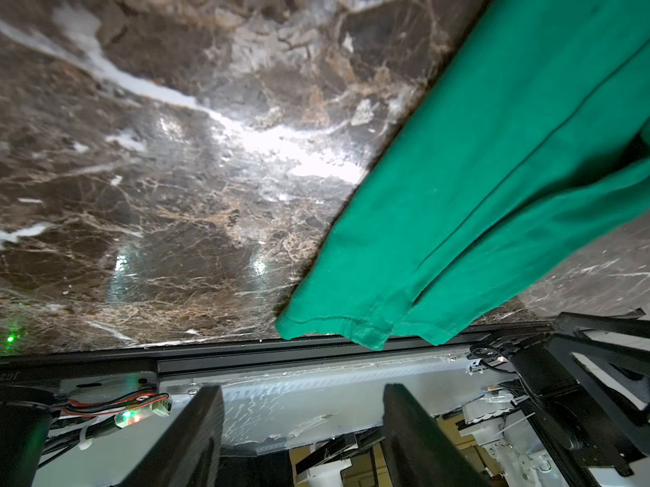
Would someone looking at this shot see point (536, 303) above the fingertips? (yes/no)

yes

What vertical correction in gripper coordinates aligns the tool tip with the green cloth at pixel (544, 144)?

up by 67 mm

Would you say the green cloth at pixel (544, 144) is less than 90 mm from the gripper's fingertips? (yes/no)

no

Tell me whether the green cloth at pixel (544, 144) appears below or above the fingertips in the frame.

above

